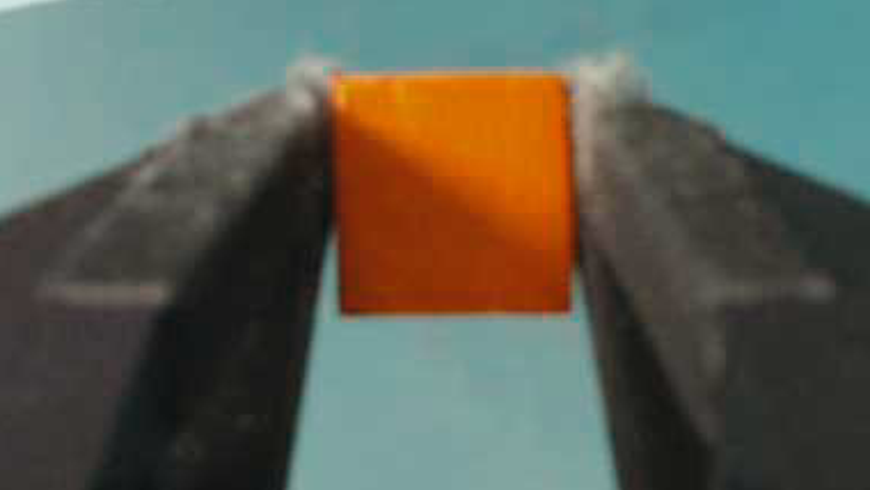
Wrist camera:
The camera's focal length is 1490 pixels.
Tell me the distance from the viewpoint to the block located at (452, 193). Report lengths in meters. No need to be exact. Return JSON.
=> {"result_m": 0.15}
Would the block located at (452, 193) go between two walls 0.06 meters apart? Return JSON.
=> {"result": true}
